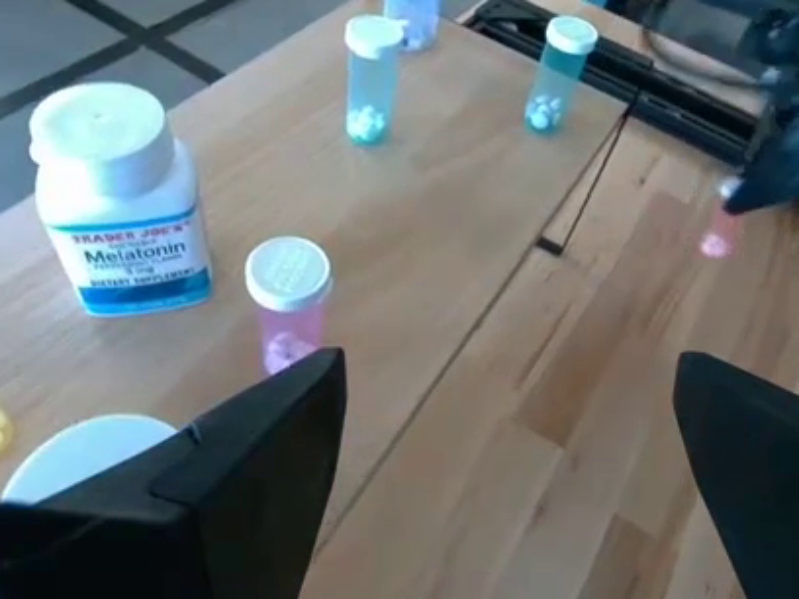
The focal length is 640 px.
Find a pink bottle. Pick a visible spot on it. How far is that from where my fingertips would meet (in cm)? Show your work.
Where the fingertips would meet: pixel (525, 382), depth ≈ 11.0 cm
Pink bottle: pixel (286, 265), depth ≈ 20.6 cm
Ahead = object depth - fingertip depth = 20.6 - 11.0 = 9.6 cm
Right of the fingertips ≈ -6.9 cm
Down from the fingertips ≈ -2.1 cm
Distance = √(ahead² + right² + down²) = √(9.6² + (-6.9)² + (-2.1)²) = 12.0 cm
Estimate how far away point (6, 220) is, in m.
0.270
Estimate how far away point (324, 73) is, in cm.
36.9
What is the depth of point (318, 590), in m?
0.334
